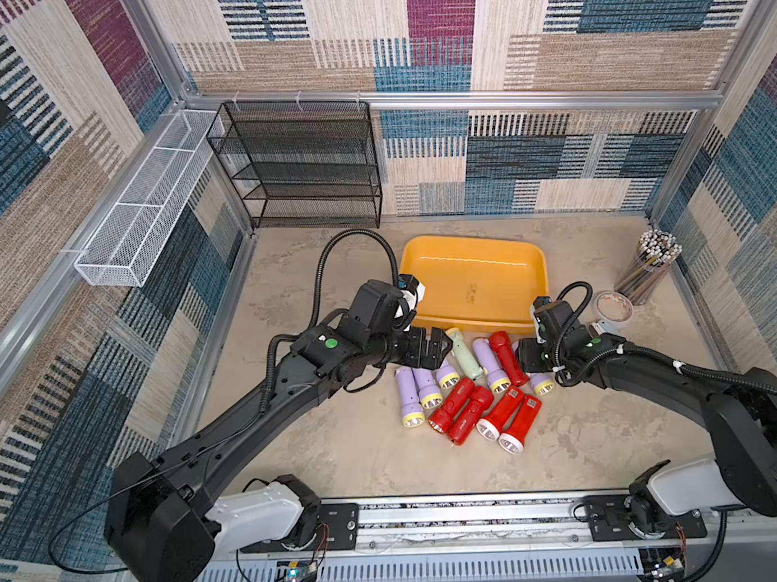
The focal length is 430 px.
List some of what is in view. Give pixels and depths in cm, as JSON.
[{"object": "red flashlight", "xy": [511, 440], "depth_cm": 80.0}, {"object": "aluminium base rail", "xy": [592, 531], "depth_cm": 73.8}, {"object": "red flashlight", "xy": [441, 419], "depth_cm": 83.1}, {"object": "cup of pencils", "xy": [657, 249], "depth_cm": 90.2}]
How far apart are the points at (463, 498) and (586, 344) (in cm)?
37.4
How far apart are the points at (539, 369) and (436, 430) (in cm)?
23.9
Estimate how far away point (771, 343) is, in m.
0.844
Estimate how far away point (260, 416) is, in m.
0.464
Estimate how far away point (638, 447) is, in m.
0.834
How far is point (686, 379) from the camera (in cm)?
51.7
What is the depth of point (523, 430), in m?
0.833
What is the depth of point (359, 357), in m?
0.560
